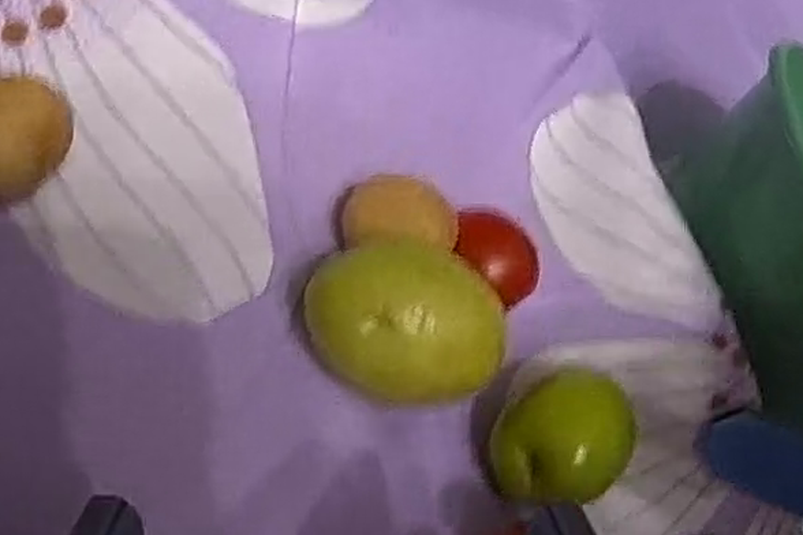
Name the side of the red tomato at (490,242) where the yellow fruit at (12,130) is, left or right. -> left
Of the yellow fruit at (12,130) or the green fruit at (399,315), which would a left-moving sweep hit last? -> the yellow fruit
